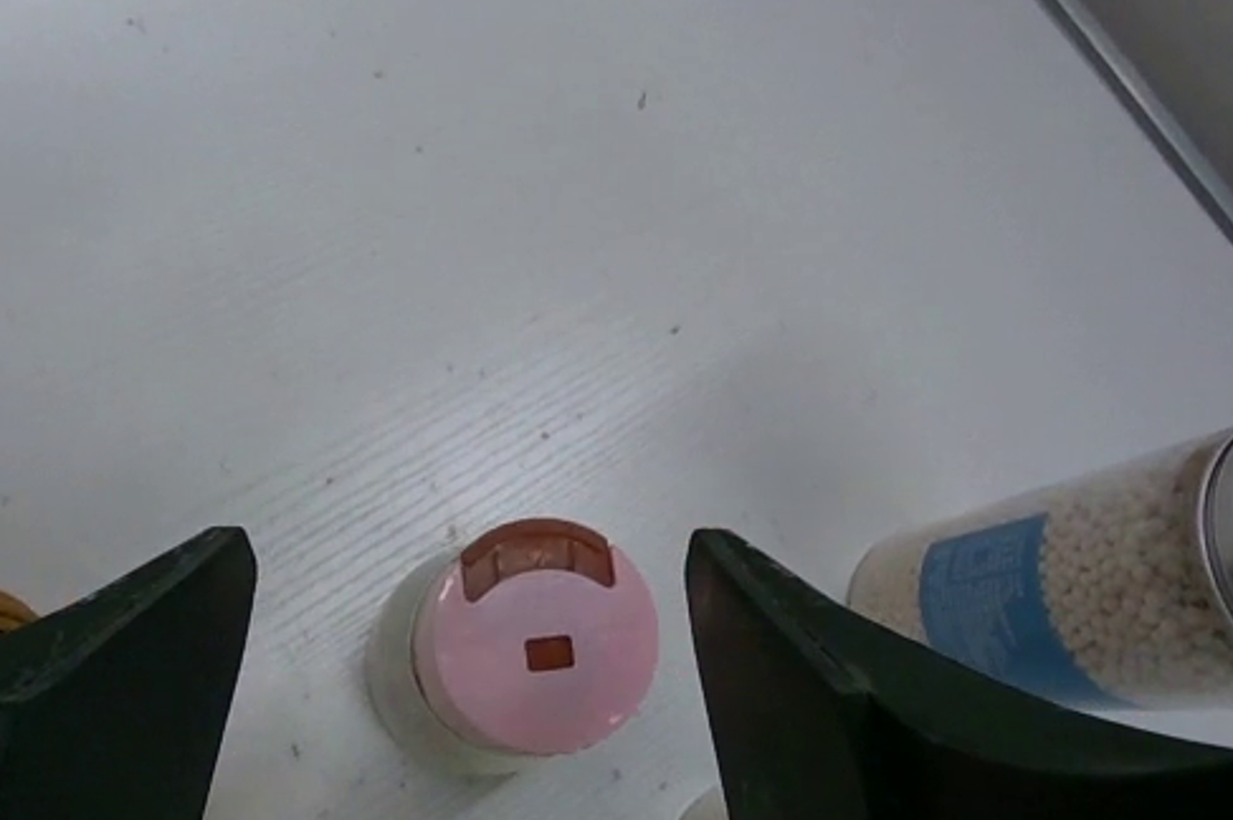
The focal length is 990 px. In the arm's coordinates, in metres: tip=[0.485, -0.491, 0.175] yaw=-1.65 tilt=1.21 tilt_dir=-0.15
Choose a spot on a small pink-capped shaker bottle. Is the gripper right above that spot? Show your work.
Small pink-capped shaker bottle: pixel (512, 654)
Spot straight below the gripper: (428, 601)
Error right in the image ≈ 0.017 m
Error up in the image ≈ -0.010 m
Image right, in the arm's axes = (cos(yaw), sin(yaw)) = (cos(-1.65), sin(-1.65)) = (-0.079, -0.997)
Image up, in the arm's axes = (-sin(yaw), cos(yaw)) = (0.997, -0.079)
Move = error right × image right + error up × image up = 0.017 × (-0.079, -0.997) + (-0.010) × (0.997, -0.079) = (-0.011, -0.016) m
Goal = tip + move = (0.485, -0.491) + (-0.011, -0.016) = (0.474, -0.507) m
Length of the move = √((-0.011)² + (-0.016)²) = 0.019 m
Lined up (within 0.02 m)? 0.019 < 0.02, so yes
